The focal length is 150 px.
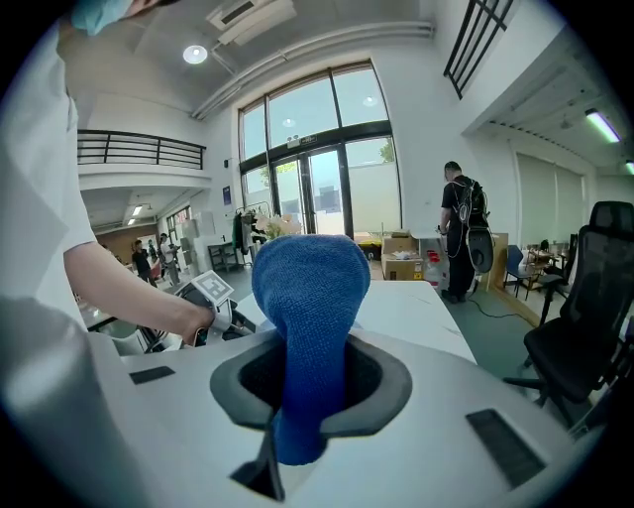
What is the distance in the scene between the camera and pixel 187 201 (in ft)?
13.563

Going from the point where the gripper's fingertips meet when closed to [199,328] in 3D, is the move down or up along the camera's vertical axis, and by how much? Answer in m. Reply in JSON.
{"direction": "down", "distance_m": 0.071}

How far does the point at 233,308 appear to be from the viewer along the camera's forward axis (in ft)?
0.849

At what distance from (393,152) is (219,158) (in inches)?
161.00

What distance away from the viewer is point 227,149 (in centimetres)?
304.3

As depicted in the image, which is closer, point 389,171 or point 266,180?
point 389,171

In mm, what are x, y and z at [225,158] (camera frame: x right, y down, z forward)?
(-2258, -2361, 3117)

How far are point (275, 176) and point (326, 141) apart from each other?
1.323 metres

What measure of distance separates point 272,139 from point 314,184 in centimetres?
155.1

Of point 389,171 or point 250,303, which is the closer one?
point 250,303

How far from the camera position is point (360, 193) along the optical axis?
8.517 ft

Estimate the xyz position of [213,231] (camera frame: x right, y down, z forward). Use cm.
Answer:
(-284.7, -55.3, 375.2)

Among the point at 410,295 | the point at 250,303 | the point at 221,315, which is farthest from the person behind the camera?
the point at 250,303

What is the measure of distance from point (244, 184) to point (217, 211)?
1062 millimetres

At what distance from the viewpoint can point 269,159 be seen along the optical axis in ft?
9.766

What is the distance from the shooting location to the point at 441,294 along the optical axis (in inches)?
57.86

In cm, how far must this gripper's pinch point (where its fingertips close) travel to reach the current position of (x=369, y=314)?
36.4

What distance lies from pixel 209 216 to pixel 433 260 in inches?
194.60

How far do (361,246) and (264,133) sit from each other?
3380mm

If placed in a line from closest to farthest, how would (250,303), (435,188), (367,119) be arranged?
(250,303) < (435,188) < (367,119)

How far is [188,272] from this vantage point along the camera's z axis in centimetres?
383.9

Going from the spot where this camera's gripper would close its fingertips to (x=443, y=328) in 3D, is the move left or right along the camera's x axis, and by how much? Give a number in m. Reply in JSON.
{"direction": "right", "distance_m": 0.327}

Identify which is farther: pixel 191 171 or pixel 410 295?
pixel 191 171

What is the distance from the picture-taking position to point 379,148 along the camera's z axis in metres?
2.284

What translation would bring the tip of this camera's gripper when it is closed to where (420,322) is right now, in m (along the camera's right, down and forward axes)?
(0.286, 0.135, 0.217)

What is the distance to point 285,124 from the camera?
273.6 centimetres

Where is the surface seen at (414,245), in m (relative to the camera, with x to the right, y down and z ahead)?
(1.401, -0.080, 1.867)
